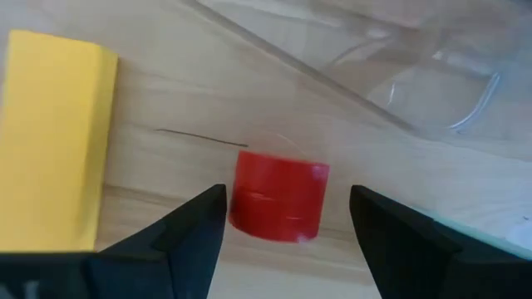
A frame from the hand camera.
Q1. Does pointing the jaws straight at the yellow bar require an upward or a downward shift in the gripper camera image?
A1. up

Q2. Estimate the distance from the camera to the yellow bar. (Unit: centimetres)
A2. 9.0 cm

Q3. Looking at the image, how far left or right of the fingertips is the small red block? (Unit: centimetres)
A3. 0.6 cm left

Q4. Which way, and how far, should the hand shift sideways to be centered on the yellow bar? (Unit: centimetres)
A4. 8.2 cm left

